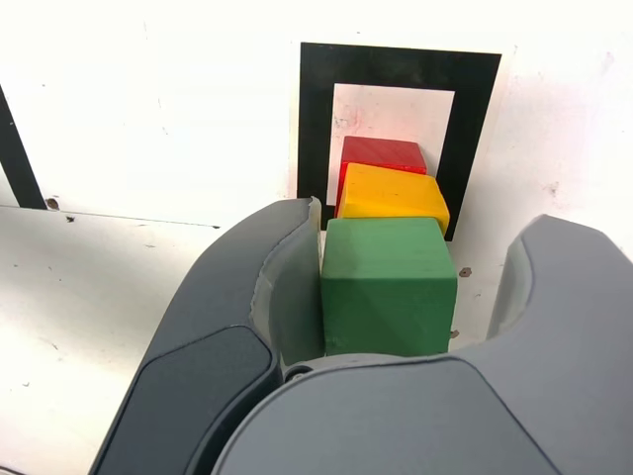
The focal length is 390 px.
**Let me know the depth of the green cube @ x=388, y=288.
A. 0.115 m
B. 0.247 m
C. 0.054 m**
A.

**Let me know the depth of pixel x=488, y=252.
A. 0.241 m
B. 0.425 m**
A.

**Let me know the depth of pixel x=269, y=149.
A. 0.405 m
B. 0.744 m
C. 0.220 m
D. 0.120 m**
C.

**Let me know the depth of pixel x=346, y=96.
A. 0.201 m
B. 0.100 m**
A.

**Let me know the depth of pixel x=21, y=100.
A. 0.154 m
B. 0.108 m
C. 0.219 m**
C.

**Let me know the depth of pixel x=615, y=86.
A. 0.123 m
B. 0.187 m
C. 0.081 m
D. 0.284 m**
B.

